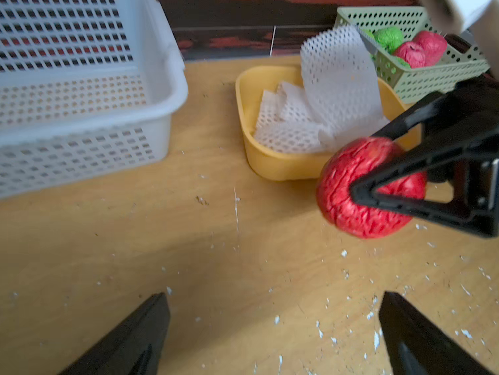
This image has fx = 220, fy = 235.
| fingertips → the bare red apple seen at x=344, y=197 | 0.089 m |
| Wrist-cam up/down from the tool axis toward the white perforated basket seen at x=167, y=108 | Up |
| the white perforated basket seen at x=167, y=108 sideways distance from gripper | Left by 0.091 m |
| lateral correction for the yellow tray seen at x=274, y=166 | Right by 0.006 m |
| gripper advance to level with the yellow tray seen at x=274, y=166 | 0.180 m |
